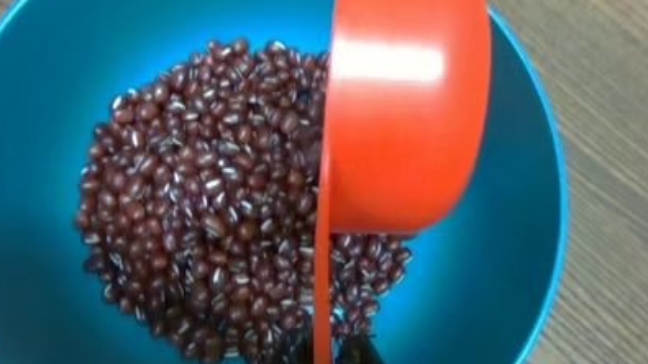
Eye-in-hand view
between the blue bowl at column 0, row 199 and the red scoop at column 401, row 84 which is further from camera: The blue bowl
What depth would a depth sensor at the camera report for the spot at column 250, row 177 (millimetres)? About 186 mm
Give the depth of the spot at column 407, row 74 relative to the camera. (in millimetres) About 90 mm
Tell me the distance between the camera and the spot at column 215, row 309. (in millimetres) About 182 mm
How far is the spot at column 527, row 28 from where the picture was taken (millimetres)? About 284 mm
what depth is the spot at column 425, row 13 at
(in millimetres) About 92 mm
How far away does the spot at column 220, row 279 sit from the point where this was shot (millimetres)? About 180 mm
